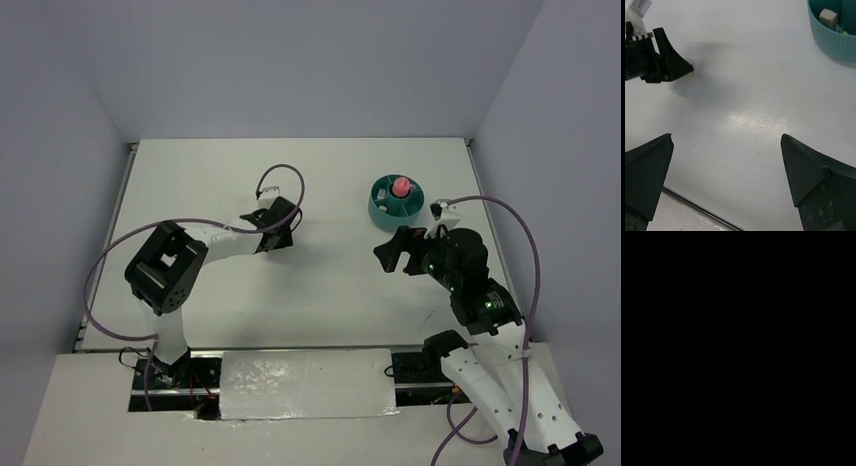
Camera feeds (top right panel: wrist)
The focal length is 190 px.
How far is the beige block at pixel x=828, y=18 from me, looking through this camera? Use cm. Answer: 25.7 cm
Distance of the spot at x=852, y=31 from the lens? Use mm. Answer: 287 mm
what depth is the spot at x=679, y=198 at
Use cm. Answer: 39.2 cm
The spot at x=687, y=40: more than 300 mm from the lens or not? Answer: Yep
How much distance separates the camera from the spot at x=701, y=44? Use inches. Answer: 17.6 in
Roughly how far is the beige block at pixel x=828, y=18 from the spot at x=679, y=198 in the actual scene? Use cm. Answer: 41.6 cm
